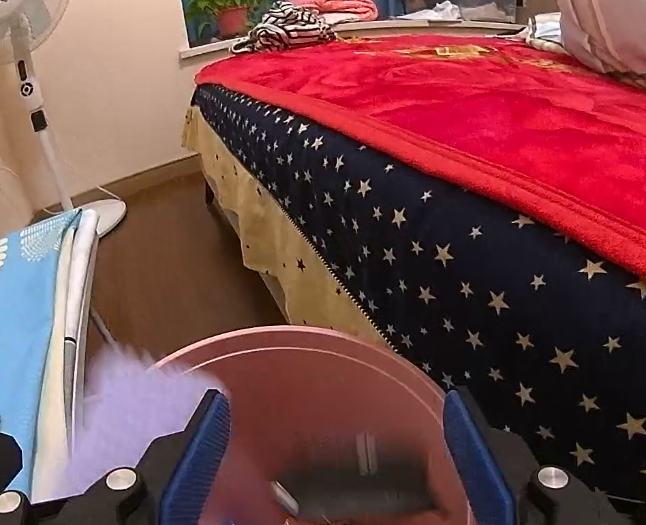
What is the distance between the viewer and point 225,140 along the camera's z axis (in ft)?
2.09

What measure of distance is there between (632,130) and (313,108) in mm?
256

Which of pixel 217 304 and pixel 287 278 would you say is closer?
pixel 287 278

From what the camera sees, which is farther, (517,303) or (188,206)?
(188,206)

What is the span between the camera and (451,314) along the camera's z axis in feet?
0.69

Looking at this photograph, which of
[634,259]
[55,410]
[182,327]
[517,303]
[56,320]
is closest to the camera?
[634,259]

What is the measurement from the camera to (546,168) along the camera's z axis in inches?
6.95

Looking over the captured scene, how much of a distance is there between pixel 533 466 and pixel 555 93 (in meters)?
0.34

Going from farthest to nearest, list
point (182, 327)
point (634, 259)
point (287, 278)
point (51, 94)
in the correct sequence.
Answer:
point (51, 94)
point (182, 327)
point (287, 278)
point (634, 259)

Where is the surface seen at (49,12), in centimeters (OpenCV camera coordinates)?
(-82.2, -77.1, 89.3)

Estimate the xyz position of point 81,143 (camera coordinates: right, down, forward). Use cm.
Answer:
(-89.9, -45.8, 133.5)

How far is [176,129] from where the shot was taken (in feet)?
4.92

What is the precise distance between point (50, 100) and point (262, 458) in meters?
1.48

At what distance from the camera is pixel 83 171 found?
1386mm

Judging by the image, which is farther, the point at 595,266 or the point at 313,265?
the point at 313,265

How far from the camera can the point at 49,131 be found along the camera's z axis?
1.14m

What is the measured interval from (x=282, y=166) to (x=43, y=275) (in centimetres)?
28.2

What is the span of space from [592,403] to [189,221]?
1.30 meters

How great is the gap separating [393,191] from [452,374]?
111 millimetres

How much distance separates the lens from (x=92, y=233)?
483 mm

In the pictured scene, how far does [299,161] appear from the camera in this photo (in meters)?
0.35

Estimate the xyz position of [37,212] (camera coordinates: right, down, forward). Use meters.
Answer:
(-1.121, -0.219, 1.362)

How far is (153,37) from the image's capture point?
1.29m
